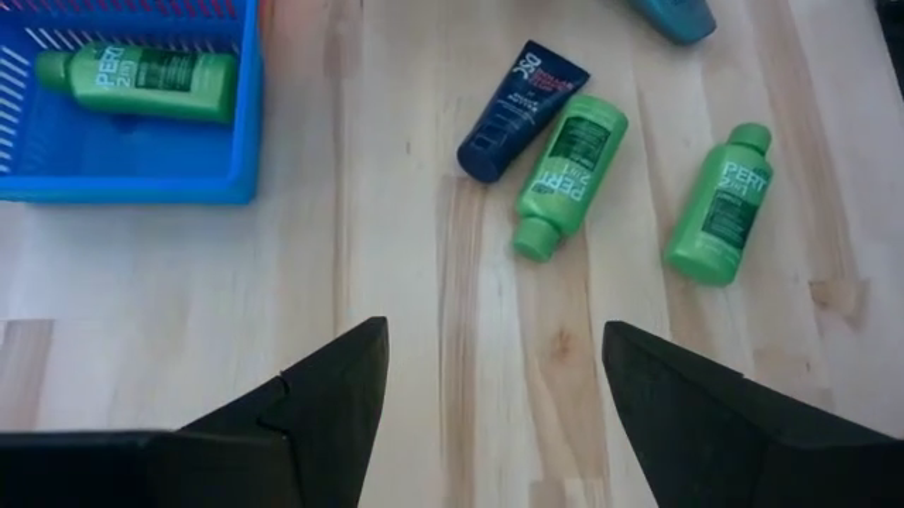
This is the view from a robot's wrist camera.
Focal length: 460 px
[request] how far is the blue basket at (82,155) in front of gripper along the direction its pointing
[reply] 0.159 metres
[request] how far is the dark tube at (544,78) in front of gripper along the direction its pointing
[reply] 0.197 metres
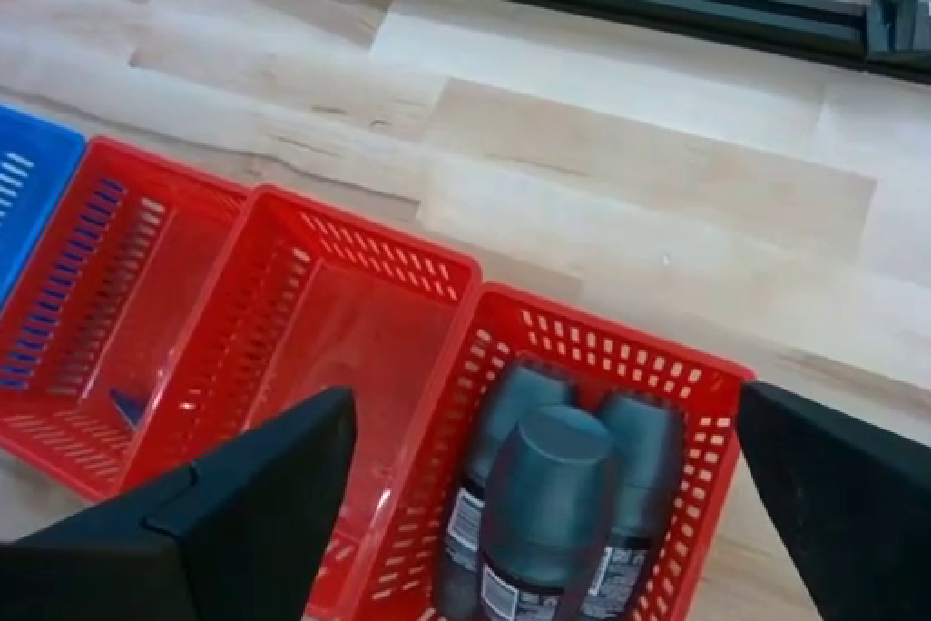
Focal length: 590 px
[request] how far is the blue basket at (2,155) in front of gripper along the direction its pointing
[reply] 0.255 metres
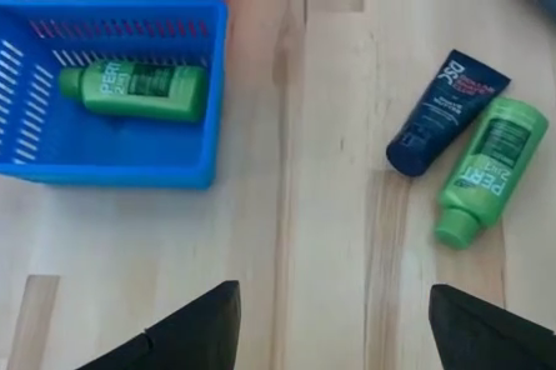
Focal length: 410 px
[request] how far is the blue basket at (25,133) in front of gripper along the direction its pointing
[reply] 0.183 metres
